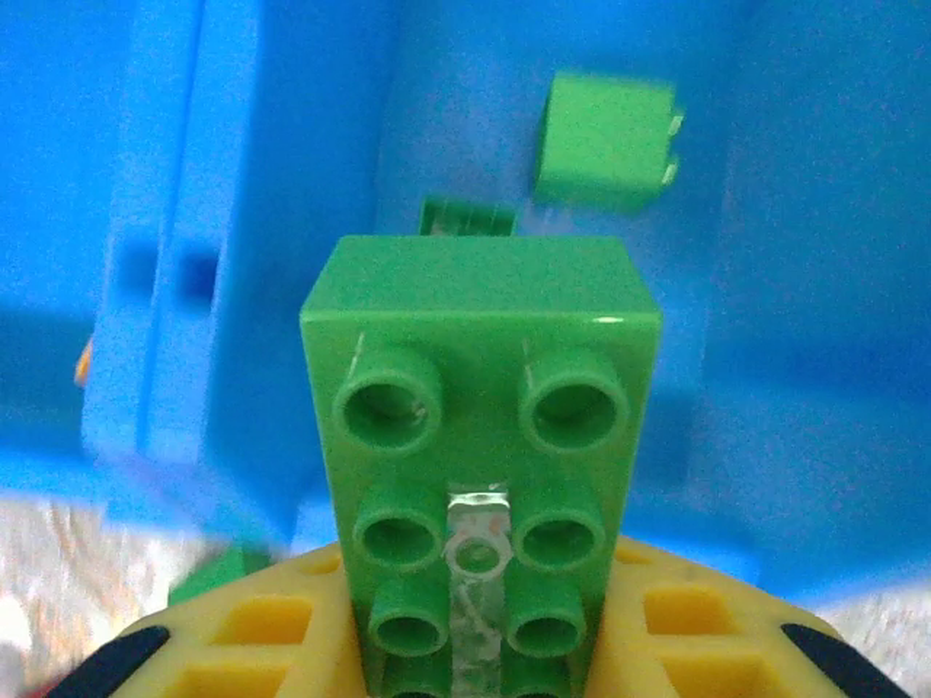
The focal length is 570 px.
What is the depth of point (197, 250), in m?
0.099
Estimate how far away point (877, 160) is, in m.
0.133
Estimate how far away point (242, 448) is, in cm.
11.5
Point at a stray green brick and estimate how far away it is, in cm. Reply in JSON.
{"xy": [457, 218], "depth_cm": 18.9}
